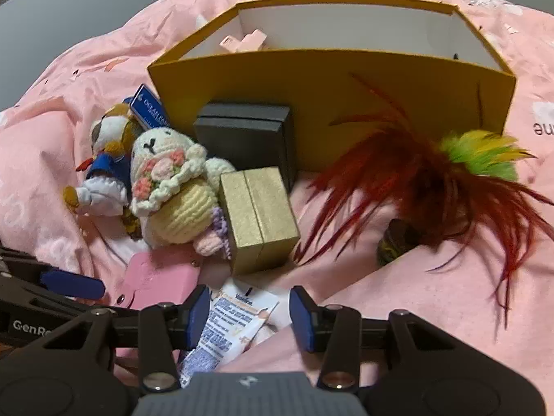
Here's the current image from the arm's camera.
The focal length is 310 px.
When the red feather toy is moved to the blue card, does it go right or left in the photo?
left
How far should the white Vaseline sachet near (230, 320) move left/right, up/down and forward/back, in the camera's frame, to reach where the gold box near (259, 218) is? In m, please. No need to be exact.
right 0.02, up 0.07, back 0.01
Judging by the image, which way, down or up, should the gold box near (259, 218) go to reach the yellow cardboard container near (336, 95)?
up
Is the blue card supposed to come closer to the camera or go farther from the camera to get to the red feather toy?
closer
Seen from the camera, does the red feather toy have to move closer or farther to get over to the yellow cardboard container near (336, 95)?
farther
Across the image, toward the black box near (247, 136), which way does the yellow cardboard container near (336, 95) need to go? Left or right?
left
Image-space vertical direction needed to move the red feather toy onto the blue card: up or down?
up
The red feather toy is fixed in place. Closer to the camera or farther from it: which way does the black box near (247, 136) have to go to reach it?
closer
